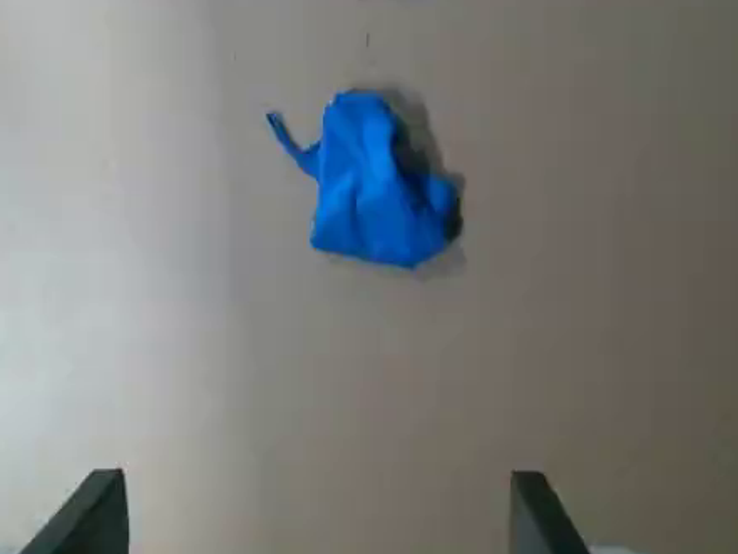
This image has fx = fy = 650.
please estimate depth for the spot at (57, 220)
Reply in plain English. The camera is separated from the spot at (57, 220) by 0.587m.
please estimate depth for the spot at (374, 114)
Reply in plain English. The camera is separated from the spot at (374, 114) by 0.537m.
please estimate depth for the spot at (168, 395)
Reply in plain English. The camera is separated from the spot at (168, 395) by 0.616m.
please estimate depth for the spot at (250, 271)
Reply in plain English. The camera is separated from the spot at (250, 271) by 0.595m.
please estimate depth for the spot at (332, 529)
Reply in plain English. The camera is separated from the spot at (332, 529) by 0.640m.
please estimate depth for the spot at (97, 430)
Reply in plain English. The camera is separated from the spot at (97, 430) by 0.623m.
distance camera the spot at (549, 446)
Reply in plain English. The depth of the spot at (549, 446) is 0.625m.
